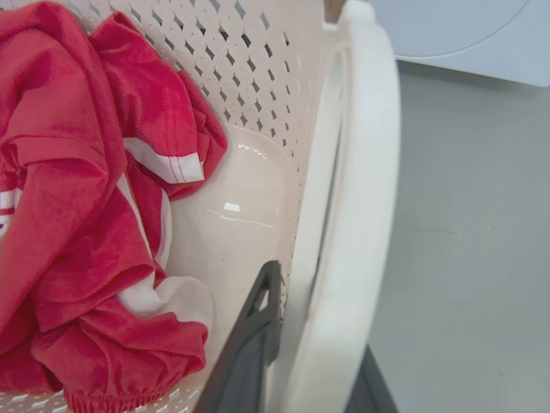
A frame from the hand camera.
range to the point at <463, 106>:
22.4 cm.
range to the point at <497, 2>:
18.2 cm.
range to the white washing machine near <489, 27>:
19.6 cm.
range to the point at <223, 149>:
21.5 cm.
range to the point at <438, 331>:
18.7 cm.
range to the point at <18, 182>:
16.8 cm.
